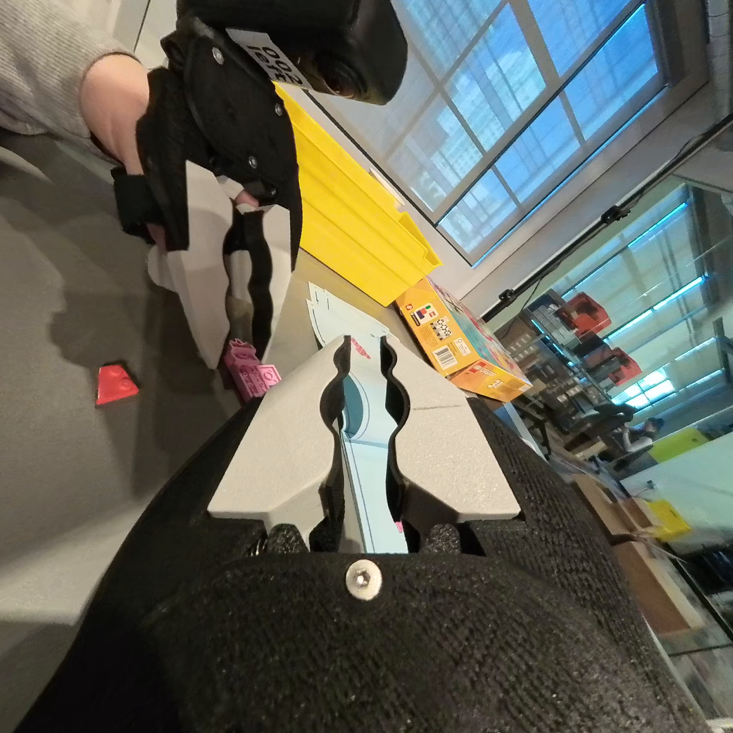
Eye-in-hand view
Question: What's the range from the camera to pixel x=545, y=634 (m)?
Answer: 0.044 m.

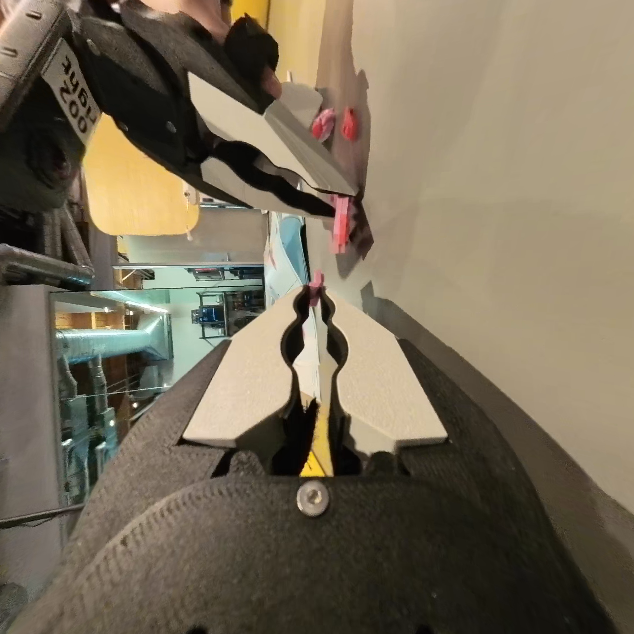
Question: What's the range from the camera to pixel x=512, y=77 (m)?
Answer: 0.076 m.

